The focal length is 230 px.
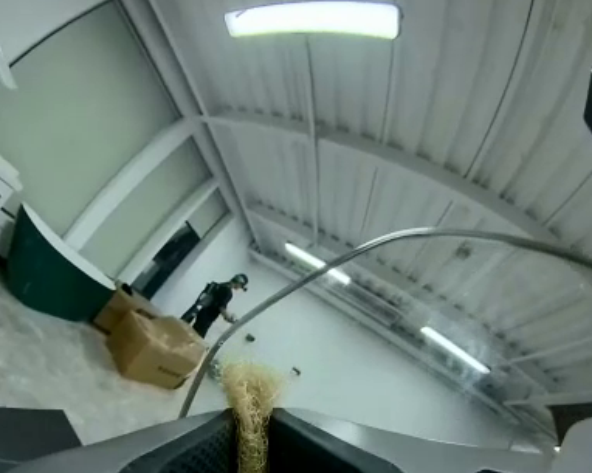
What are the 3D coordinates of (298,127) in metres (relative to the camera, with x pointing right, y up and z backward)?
(0.043, 1.062, -2.316)

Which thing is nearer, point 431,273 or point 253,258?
point 431,273

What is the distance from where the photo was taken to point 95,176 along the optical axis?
2.032 metres

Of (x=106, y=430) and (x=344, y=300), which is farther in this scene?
(x=344, y=300)

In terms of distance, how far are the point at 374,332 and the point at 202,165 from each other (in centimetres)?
415.2

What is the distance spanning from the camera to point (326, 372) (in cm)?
381.9

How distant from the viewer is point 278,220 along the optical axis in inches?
154.46

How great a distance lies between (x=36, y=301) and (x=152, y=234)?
6.117 feet

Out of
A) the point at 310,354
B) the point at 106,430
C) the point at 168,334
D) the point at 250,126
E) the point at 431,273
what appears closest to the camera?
the point at 106,430

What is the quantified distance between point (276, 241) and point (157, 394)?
11.510 feet

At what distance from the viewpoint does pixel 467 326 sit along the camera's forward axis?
9.021ft

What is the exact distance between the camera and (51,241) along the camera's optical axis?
1.354 metres

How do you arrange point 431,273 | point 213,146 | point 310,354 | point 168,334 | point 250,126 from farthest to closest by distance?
point 310,354 → point 213,146 → point 431,273 → point 250,126 → point 168,334

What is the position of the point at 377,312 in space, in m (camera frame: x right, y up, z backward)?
(1.466, -1.278, -3.983)

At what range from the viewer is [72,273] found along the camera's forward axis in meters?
1.426

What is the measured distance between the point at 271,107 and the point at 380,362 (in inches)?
168.47

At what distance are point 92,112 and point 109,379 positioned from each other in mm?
2556

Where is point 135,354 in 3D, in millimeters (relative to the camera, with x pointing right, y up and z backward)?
(-1397, -991, -1571)

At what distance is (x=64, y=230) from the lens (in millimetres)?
1848

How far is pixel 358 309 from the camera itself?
4228 millimetres

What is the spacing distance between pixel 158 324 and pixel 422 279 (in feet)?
10.892

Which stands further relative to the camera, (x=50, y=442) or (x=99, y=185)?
(x=99, y=185)

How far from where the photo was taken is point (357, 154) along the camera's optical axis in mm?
2059
